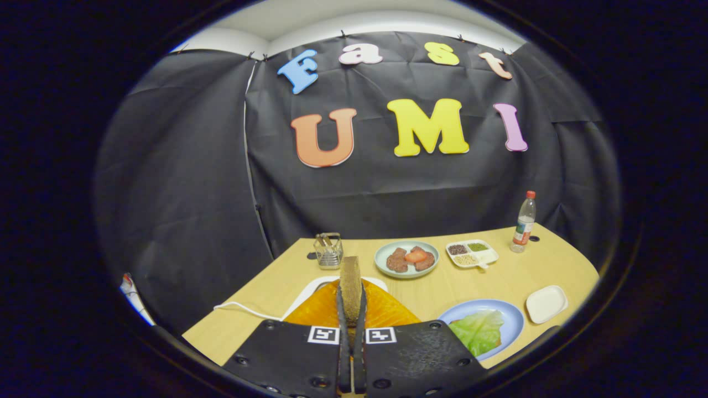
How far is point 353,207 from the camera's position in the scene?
2.724ft

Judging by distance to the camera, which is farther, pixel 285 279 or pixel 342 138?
pixel 342 138

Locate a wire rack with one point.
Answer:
(329, 250)

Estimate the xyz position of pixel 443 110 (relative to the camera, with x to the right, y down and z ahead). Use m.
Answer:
(0.395, -0.493, 0.659)

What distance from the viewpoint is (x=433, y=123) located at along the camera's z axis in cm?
69.0

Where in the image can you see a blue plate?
[511, 318]

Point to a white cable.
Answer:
(244, 307)

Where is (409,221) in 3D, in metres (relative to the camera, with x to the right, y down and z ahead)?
(0.235, 0.102, 0.807)

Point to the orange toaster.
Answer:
(386,313)

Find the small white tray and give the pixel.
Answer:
(546, 303)

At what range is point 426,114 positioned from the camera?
2.245 ft

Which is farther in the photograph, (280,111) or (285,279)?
(280,111)

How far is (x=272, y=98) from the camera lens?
0.72m

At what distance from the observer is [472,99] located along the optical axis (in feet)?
1.96

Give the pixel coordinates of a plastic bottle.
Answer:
(524, 223)

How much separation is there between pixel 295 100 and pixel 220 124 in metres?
0.42

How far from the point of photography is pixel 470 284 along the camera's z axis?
1.149 feet

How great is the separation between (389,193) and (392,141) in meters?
0.27

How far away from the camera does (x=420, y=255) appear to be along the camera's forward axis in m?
0.52

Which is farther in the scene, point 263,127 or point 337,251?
point 263,127

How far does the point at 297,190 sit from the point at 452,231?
0.80 metres

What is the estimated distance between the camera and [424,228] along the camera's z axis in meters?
0.80

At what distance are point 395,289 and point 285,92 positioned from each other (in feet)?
3.69
